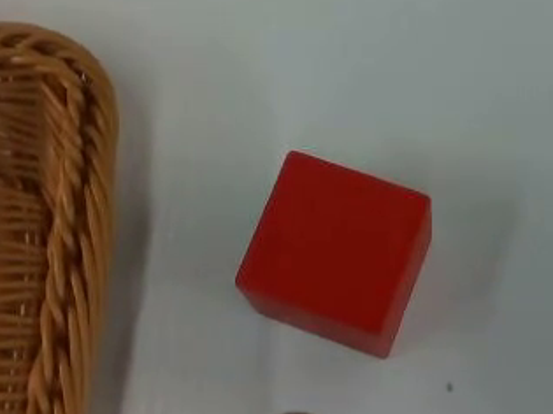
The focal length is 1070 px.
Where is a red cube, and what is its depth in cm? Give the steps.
Pixel: (334, 256)
Endpoints: (307, 331), (364, 174)
Apparent size = sqrt((364 - 307)^2 + (331 - 174)^2) = 167 px
True size: about 5.7 cm
Distance from the camera = focal length * true size / apparent size = 1070 * 5.7 / 167 = 36.5 cm
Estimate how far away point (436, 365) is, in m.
0.37
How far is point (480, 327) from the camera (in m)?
0.38
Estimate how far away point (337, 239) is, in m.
0.34
